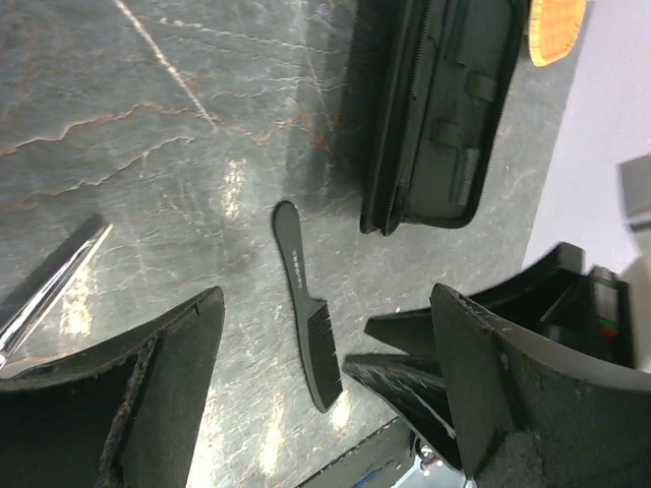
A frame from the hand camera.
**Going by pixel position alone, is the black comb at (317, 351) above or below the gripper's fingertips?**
below

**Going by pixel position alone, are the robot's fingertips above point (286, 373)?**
yes

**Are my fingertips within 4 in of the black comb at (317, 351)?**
no

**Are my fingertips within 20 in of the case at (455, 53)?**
yes

